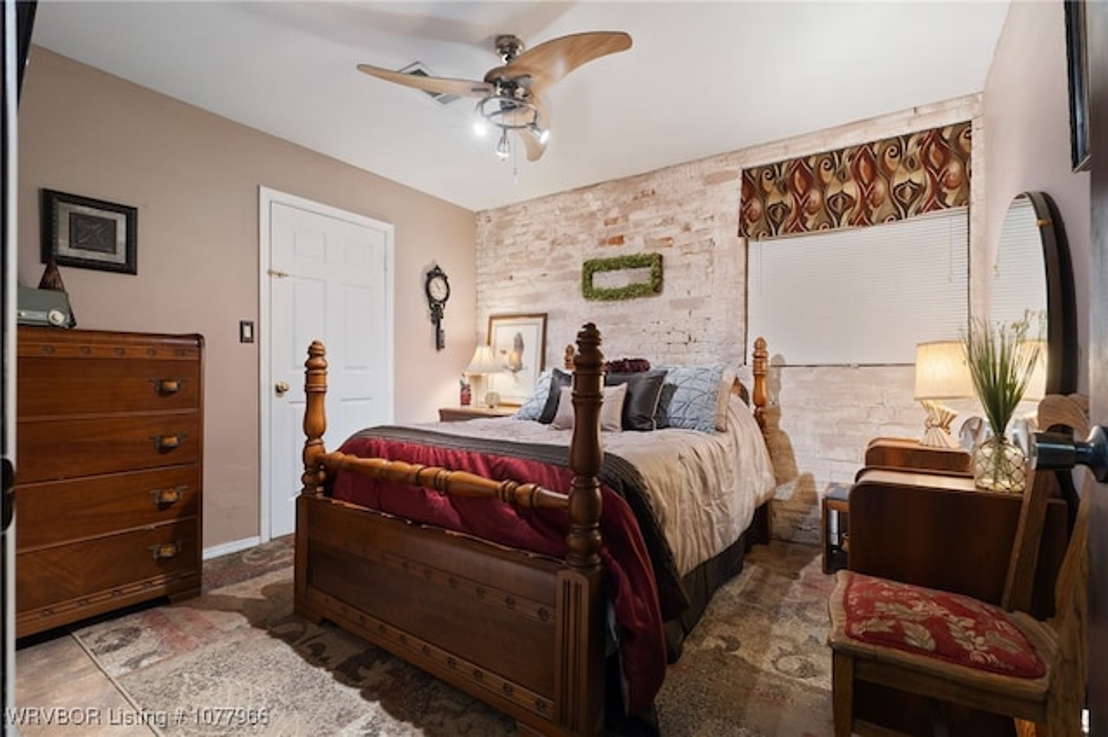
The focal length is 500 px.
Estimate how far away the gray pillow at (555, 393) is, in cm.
319.8
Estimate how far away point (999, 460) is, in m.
1.506
